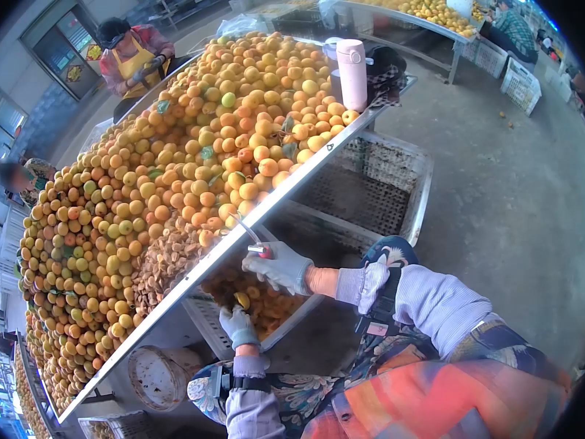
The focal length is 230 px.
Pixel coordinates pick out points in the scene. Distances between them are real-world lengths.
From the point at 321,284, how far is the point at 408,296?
13.1cm

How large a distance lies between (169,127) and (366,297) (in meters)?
0.705

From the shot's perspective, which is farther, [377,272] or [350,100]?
[350,100]

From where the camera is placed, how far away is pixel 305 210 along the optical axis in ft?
2.039

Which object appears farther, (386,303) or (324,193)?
(324,193)

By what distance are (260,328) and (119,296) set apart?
41.8 centimetres

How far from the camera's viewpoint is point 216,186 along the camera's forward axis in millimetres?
518

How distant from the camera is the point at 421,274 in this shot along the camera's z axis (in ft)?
0.898

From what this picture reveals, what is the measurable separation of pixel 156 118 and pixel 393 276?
2.390 ft

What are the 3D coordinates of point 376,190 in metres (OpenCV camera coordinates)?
(0.350, -0.122, 0.888)

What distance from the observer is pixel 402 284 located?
27.6cm

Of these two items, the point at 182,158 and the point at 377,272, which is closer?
the point at 377,272

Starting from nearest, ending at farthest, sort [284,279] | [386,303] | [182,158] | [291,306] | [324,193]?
[386,303], [284,279], [182,158], [291,306], [324,193]

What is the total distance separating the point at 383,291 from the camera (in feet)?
0.949

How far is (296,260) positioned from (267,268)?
48mm

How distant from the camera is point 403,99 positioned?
42.85 inches

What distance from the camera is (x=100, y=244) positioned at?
44.3 cm

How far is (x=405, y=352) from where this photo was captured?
31.9 cm

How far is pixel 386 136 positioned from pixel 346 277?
1.863ft

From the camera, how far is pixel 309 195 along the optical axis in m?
0.927

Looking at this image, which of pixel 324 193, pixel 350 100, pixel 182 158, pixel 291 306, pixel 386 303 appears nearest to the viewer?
pixel 386 303

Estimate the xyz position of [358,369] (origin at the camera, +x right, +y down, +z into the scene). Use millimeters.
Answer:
(139, 300, 367)

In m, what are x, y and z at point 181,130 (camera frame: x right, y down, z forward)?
(-0.351, -0.288, 0.616)
